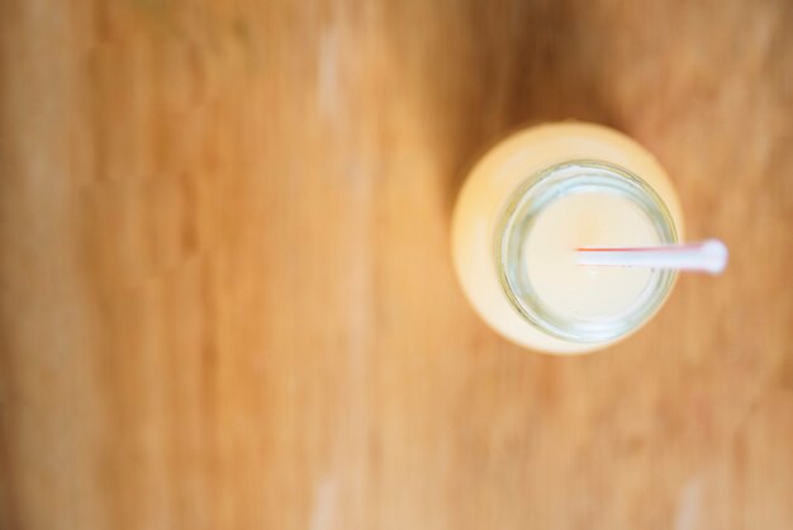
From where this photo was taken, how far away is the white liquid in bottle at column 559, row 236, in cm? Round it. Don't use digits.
thirty-three centimetres
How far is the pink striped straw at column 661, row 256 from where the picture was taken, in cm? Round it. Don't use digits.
thirty centimetres
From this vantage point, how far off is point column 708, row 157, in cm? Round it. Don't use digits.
thirty-eight centimetres
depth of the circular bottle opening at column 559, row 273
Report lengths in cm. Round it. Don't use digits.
thirty-three centimetres
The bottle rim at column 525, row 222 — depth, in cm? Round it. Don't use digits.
thirty-three centimetres
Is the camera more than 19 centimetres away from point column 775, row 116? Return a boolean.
true
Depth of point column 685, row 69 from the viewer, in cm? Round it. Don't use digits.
thirty-seven centimetres
